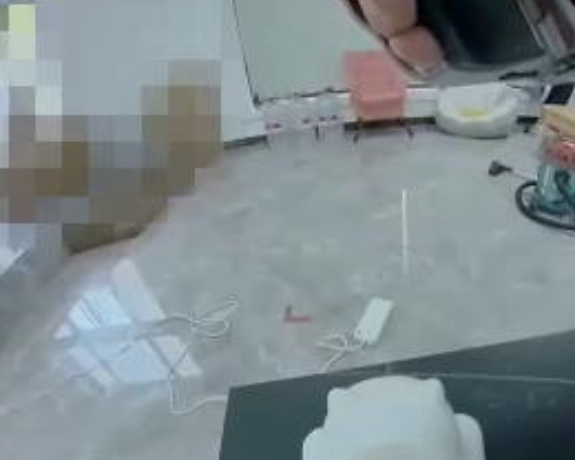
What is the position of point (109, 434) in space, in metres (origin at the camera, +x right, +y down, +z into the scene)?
(-0.735, 0.723, 1.125)

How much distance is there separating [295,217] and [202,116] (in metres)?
2.537

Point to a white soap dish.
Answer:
(379, 425)

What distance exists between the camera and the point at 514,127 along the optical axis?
3.084m

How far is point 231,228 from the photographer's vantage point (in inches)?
91.47

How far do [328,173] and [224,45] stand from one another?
2153 mm

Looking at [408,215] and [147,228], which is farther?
[147,228]

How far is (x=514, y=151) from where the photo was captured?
252.9 cm

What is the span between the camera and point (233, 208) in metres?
2.618

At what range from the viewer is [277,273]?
171.6 cm

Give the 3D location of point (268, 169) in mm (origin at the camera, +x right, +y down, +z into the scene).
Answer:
(-177, -558, 3229)

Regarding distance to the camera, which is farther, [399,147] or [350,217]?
[399,147]

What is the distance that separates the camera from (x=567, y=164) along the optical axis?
1421 millimetres

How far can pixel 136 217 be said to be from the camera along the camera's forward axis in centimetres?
288.2

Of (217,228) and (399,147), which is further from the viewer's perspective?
(399,147)

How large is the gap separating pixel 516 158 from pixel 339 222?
5.579 feet

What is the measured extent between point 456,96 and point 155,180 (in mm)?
3108

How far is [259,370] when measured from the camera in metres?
1.198
